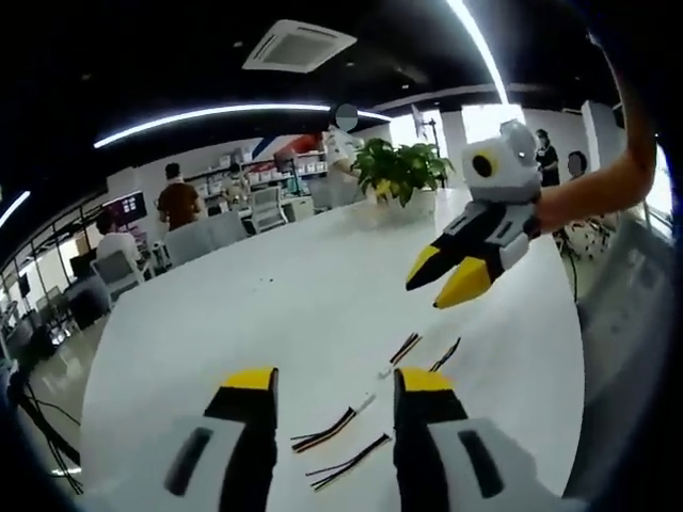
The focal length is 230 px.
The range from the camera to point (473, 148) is 16.6cm.
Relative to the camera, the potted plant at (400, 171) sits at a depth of 70.8cm.
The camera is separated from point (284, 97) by 362.8cm.
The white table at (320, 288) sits 43.3cm from the camera.
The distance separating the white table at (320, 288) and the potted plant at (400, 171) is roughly 52.4cm.
